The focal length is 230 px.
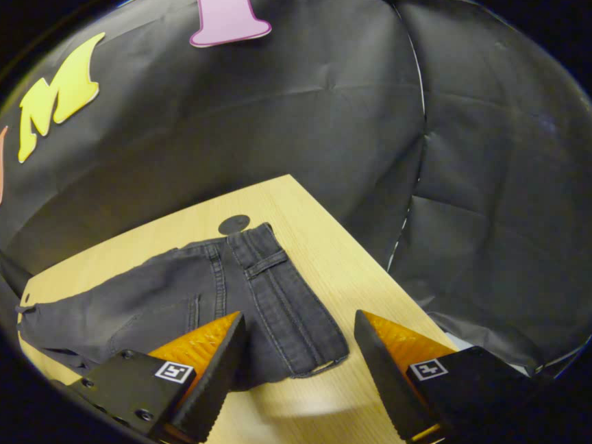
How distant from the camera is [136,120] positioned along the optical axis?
29.4 centimetres

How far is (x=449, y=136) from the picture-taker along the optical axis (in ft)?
1.42

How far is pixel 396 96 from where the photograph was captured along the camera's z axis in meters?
0.42

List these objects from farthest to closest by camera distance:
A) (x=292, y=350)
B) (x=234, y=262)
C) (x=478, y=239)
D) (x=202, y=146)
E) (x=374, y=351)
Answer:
(x=478, y=239) → (x=202, y=146) → (x=234, y=262) → (x=292, y=350) → (x=374, y=351)

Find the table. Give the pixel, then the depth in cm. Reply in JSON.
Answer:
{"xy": [338, 262], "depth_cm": 21.7}

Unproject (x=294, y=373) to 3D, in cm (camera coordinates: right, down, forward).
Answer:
(-0.2, 12.0, 12.1)

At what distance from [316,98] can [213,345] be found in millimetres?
497

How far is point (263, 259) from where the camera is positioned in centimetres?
22.6

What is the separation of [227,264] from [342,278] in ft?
0.40

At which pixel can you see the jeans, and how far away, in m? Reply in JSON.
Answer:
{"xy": [188, 303], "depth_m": 0.186}

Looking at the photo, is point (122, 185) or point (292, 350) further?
point (122, 185)

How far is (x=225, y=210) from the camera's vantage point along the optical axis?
387mm

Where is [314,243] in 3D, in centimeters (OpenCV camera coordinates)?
(2.2, 2.8, 25.3)

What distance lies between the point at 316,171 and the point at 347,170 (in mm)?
72

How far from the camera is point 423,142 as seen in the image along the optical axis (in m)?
0.51

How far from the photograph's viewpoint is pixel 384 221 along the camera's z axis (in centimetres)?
65.9

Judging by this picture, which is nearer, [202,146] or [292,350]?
[292,350]

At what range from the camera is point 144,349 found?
129mm

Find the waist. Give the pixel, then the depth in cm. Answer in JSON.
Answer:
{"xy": [284, 297], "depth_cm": 18.0}

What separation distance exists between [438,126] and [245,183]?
528 mm
